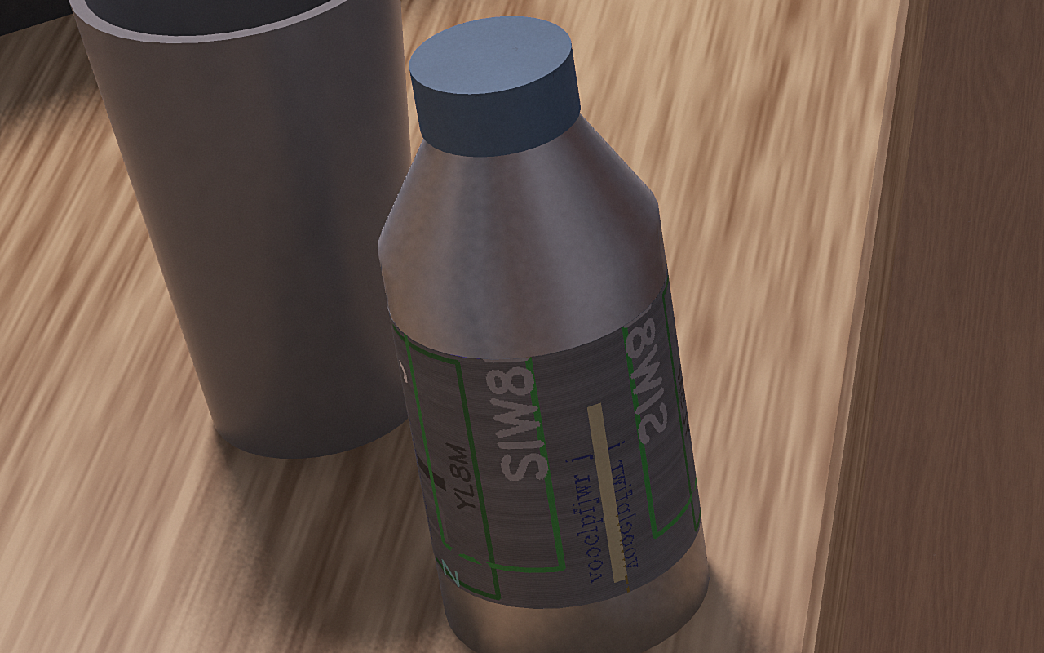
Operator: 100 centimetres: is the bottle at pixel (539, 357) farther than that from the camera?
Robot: No
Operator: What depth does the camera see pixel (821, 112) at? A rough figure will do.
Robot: Approx. 87 centimetres
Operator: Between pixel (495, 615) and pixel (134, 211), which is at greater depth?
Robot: Pixel (134, 211)
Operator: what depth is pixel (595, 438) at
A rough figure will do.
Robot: Approx. 67 centimetres
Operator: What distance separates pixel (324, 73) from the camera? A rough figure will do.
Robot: Approx. 72 centimetres
